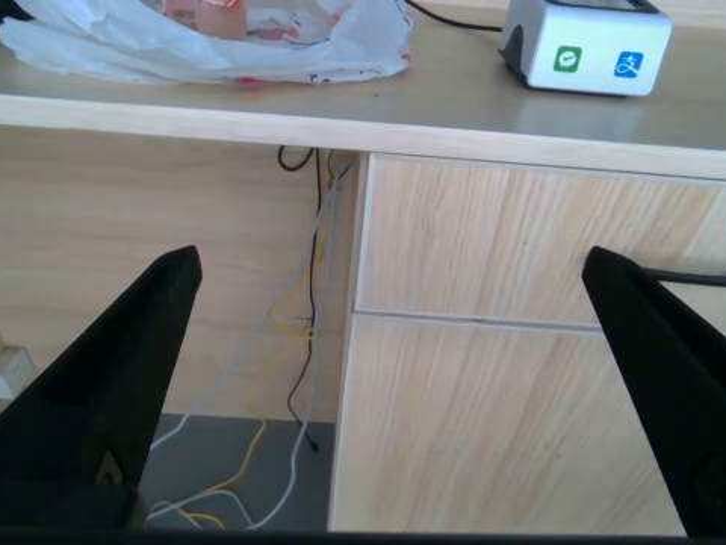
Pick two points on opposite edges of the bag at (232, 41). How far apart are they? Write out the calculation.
Real size ≈ 28.2 cm
Opposite edges: (2, 41), (407, 41)
Size in pixels = 407 − 2 = 405 px
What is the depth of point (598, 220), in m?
0.33
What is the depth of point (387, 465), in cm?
50.8
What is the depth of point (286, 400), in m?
1.14
